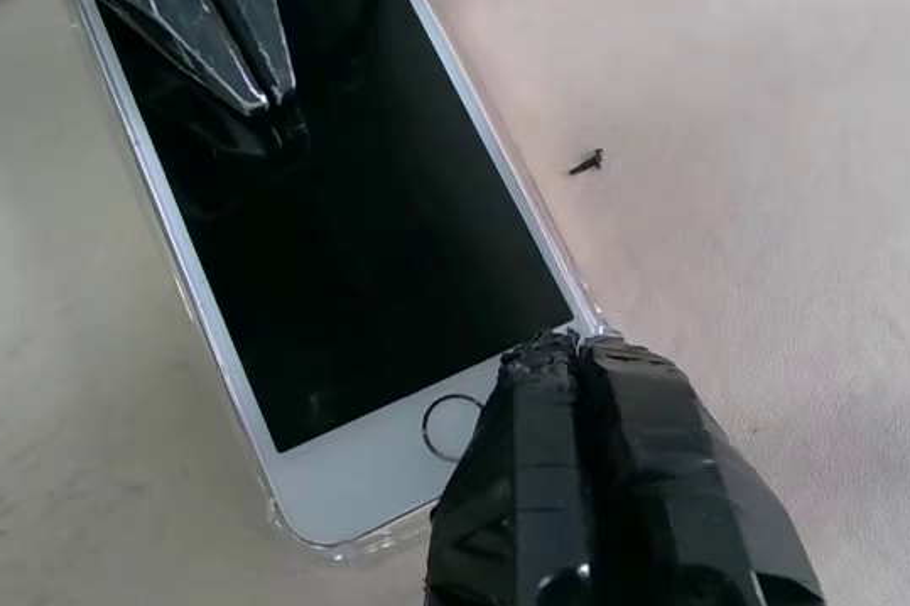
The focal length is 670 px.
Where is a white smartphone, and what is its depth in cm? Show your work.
Position in the image: (384, 343)
Endpoints: (179, 283), (508, 140)
Size in pixels = √((508 - 179)² + (283 - 140)²) = 359 px
True size ≈ 5.8 cm
Distance from the camera = focal length · true size / size in pixels = 670 · 5.8 / 359 = 10.8 cm
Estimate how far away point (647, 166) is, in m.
0.114
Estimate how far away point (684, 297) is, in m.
0.108
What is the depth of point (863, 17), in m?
0.120
